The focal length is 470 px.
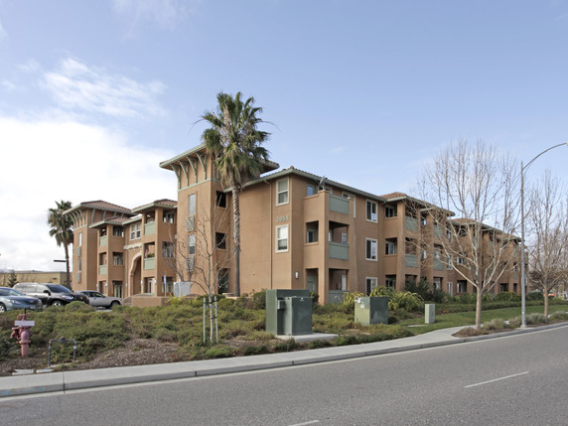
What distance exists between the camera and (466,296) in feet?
128

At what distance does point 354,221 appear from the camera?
30.3m

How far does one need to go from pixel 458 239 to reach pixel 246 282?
15.0 meters

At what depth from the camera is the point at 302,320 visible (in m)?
16.2

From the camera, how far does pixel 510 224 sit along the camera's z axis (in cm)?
2147

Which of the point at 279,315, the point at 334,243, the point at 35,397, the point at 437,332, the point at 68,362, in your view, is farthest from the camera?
the point at 334,243

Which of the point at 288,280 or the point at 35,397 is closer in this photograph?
the point at 35,397

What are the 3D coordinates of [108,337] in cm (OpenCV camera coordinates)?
(-509, 361, 1393)

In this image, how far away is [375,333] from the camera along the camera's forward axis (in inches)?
685

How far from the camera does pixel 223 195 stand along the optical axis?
32353 millimetres

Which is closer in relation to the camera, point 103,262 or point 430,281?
point 430,281

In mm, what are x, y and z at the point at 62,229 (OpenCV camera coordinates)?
(-25438, 1935, 55151)

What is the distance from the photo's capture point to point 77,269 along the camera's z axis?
167 feet

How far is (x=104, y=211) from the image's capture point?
4894 centimetres

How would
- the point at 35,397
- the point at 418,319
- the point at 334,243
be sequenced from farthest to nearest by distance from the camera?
the point at 334,243
the point at 418,319
the point at 35,397

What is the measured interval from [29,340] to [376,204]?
2565 cm

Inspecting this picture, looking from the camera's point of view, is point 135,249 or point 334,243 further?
point 135,249

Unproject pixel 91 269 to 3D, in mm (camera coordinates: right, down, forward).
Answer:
(-19351, 5704, 48374)

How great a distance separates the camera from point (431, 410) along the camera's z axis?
6873 millimetres

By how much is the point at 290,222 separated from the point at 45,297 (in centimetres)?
1683

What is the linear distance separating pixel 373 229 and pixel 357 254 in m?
2.80

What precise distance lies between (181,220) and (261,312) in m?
13.9

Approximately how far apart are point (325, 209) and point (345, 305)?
597 centimetres
